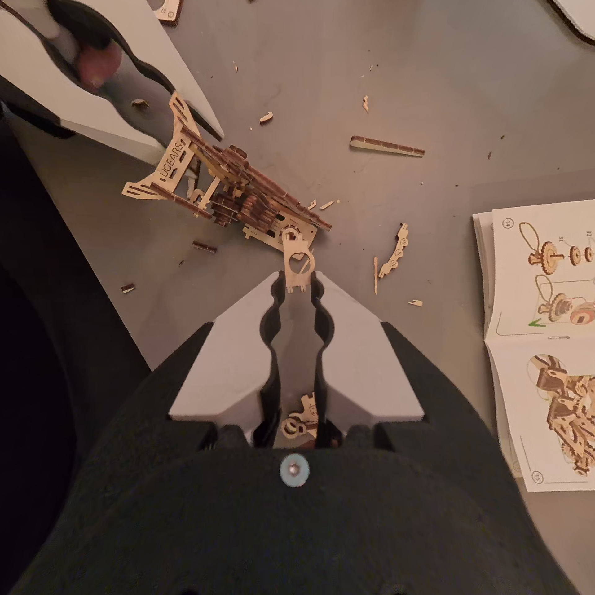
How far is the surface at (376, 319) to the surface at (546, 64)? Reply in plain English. Close to 23.6cm.
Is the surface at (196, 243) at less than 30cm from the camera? Yes
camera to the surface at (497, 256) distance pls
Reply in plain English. Depth: 15.5cm.
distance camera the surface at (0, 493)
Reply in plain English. Somewhere near 15.3cm.
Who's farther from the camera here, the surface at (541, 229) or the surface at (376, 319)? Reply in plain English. Looks like the surface at (541, 229).
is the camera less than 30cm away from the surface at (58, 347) Yes
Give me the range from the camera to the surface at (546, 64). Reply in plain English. The surface at (546, 64) sits about 17.4cm away.
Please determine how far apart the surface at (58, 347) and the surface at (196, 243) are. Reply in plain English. 14.2cm or so.
